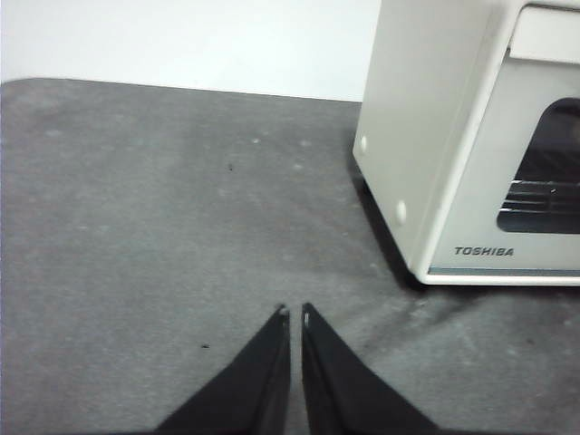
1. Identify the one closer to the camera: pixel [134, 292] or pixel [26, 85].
Pixel [134, 292]
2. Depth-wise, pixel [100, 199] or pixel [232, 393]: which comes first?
Pixel [232, 393]
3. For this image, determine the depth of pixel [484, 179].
24 centimeters
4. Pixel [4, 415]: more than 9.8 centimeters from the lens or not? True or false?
True
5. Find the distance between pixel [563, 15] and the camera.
19 centimeters
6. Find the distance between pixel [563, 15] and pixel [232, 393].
22 centimeters
